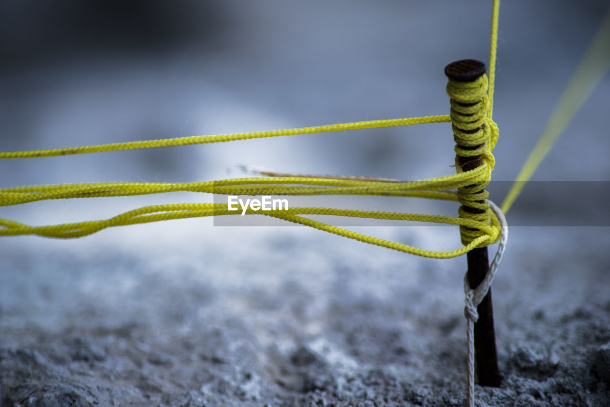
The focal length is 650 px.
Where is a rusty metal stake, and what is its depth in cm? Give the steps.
Pixel: (479, 254)
Edge pixels: (464, 61), (491, 386)
Apparent size = √((491 - 464)² + (386 - 61)²) = 326 px
Real size ≈ 8.5 cm
Distance = focal length × real size / apparent size = 650 × 8.5 / 326 = 16.9 cm
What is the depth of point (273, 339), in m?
0.224
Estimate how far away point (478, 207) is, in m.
0.158
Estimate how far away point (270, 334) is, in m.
0.227
